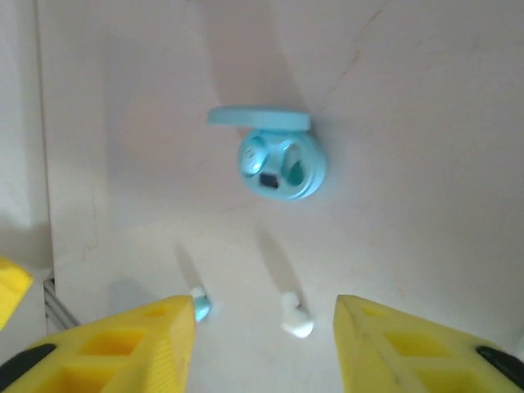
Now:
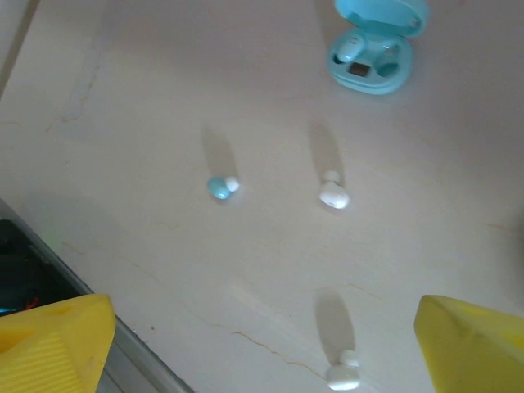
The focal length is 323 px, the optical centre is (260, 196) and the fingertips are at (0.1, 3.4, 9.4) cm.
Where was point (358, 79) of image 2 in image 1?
[272, 190]
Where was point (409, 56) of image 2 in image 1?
[312, 152]
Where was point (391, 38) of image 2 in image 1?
[288, 137]
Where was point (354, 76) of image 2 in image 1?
[268, 188]
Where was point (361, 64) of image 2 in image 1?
[269, 174]
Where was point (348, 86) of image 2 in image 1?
[267, 197]
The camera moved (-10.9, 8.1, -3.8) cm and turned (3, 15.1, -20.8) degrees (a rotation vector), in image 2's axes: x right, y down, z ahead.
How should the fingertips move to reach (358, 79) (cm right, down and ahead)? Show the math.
In image 1: (272, 190)
Lens distortion: small
With the camera's turn undone = (272, 190) rotated by (-3, -15.1, 20.8) degrees = (186, 196)
Parallax in x = 186 - 358 = -172 px
Pixels from centre = 186 - 260 = -74 px
Depth = (focal length * move right - pixels from centre * move ahead) / parallax = (323 * (-10.9) - (-74) * (-3.8)) / (-172) = (-3520.7 - 281.2) / (-172) = -3801.9 / (-172) = 22.1 cm
Right of the camera = (x - centre x) * depth / focal length = (358 - 260) * 22.1 / 323 = 6.7 cm
Down from the camera = (y - centre y) * depth / focal length = (79 - 196) * 22.1 / 323 = -8.0 cm
Offset = (right, down, depth) - fingertips = (6.7, -8.0, 22.1) - (0.1, 3.4, 9.4) = (6.6, -11.4, 12.7) cm
Between the fingers? no
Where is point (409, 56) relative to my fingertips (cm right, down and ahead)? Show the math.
In image 1: (312, 152)
Lens distortion: small
With the camera's turn undone = (312, 152) rotated by (-3, -15.1, 20.8) degrees = (237, 175)
Parallax in x = 237 - 409 = -172 px
Pixels from centre = 237 - 260 = -23 px
Depth = (focal length * move right - pixels from centre * move ahead) / parallax = (323 * (-10.9) - (-23) * (-3.8)) / (-172) = (-3520.7 - 87.4) / (-172) = -3608.1 / (-172) = 21.0 cm
Right of the camera = (x - centre x) * depth / focal length = (409 - 260) * 21.0 / 323 = 9.7 cm
Down from the camera = (y - centre y) * depth / focal length = (56 - 196) * 21.0 / 323 = -9.1 cm
Offset = (right, down, depth) - fingertips = (9.7, -9.1, 21.0) - (0.1, 3.4, 9.4) = (9.6, -12.5, 11.6) cm
Between the fingers? no
